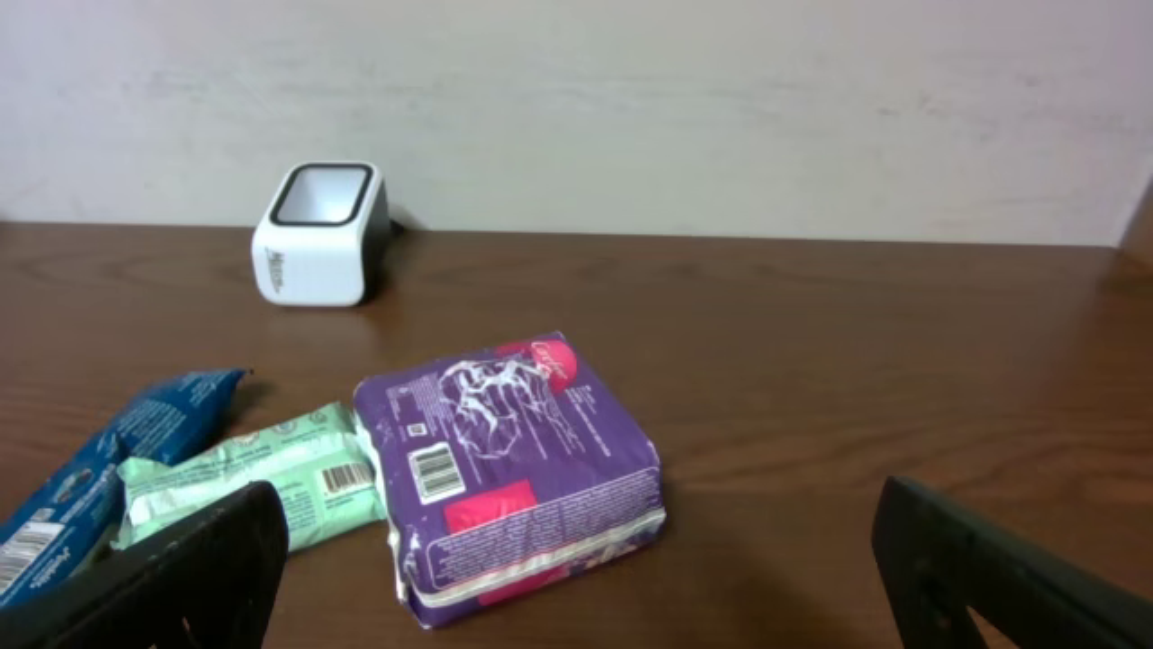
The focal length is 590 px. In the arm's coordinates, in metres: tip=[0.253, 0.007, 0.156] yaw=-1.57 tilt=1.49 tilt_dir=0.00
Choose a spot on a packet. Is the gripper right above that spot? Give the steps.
Packet: at (301, 453)
Spot straight below the gripper: below the picture
Error right in the picture ~ -0.137 m
Error up in the picture ~ 0.154 m
Picture right, in the arm's axes = (cos(yaw), sin(yaw)) = (cos(-1.57), sin(-1.57)) = (0.001, -1.000)
Picture up, in the arm's axes = (-sin(yaw), cos(yaw)) = (1.000, 0.001)
Move = error right * picture right + error up * picture up = -0.137 * (0.001, -1.000) + 0.154 * (1.000, 0.001) = (0.154, 0.137) m
Goal = tip + move = (0.253, 0.007) + (0.154, 0.137) = (0.407, 0.144) m
Distance to move = sqrt(0.154**2 + 0.137**2) = 0.206 m
Lined up (within 0.02 m)? 0.206 >= 0.02, so no
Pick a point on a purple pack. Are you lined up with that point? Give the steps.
Purple pack: at (517, 466)
Spot straight below the gripper: below the picture
Error right in the picture ~ -0.025 m
Error up in the picture ~ 0.125 m
Picture right, in the arm's axes = (cos(yaw), sin(yaw)) = (cos(-1.57), sin(-1.57)) = (0.001, -1.000)
Picture up, in the arm's axes = (-sin(yaw), cos(yaw)) = (1.000, 0.001)
Move = error right * picture right + error up * picture up = -0.025 * (0.001, -1.000) + 0.125 * (1.000, 0.001) = (0.125, 0.025) m
Goal = tip + move = (0.253, 0.007) + (0.125, 0.025) = (0.378, 0.032) m
Distance to move = sqrt(0.125**2 + 0.025**2) = 0.127 m
Lined up (within 0.02 m)? 0.127 >= 0.02, so no
